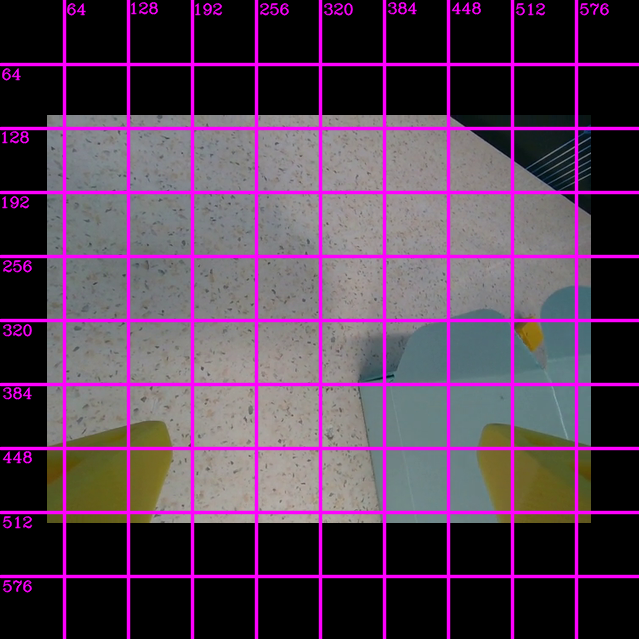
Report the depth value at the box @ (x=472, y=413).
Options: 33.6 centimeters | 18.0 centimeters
18.0 centimeters
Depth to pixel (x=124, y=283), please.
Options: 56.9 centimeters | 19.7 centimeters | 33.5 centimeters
19.7 centimeters
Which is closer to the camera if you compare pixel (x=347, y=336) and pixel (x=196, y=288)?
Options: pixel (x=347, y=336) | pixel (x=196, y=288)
pixel (x=196, y=288)
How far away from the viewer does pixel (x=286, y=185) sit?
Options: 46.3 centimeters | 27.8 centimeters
27.8 centimeters
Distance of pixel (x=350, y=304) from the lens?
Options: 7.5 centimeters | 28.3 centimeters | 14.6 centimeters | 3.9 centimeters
28.3 centimeters
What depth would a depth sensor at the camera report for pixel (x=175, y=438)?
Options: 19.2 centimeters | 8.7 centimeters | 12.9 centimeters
19.2 centimeters
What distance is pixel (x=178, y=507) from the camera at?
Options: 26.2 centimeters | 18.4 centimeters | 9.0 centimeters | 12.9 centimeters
18.4 centimeters
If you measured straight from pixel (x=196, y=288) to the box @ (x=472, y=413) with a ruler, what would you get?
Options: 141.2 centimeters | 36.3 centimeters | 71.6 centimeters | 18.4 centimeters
18.4 centimeters
